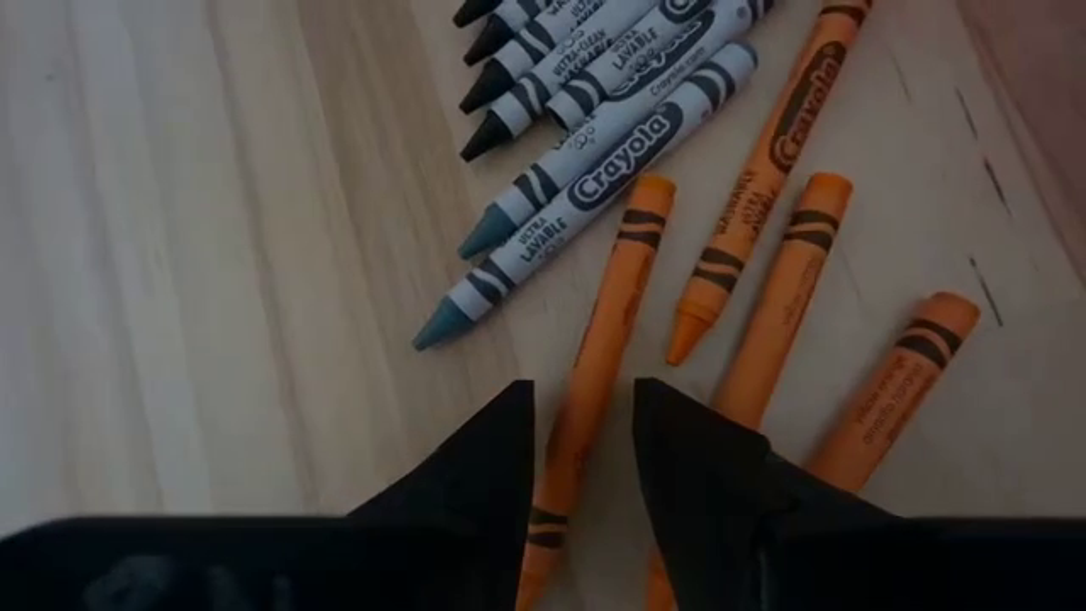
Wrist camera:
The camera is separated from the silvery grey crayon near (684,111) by 4.2 in.
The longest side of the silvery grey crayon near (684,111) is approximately 3.5 in.
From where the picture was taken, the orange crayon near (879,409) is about 3.8 in away.
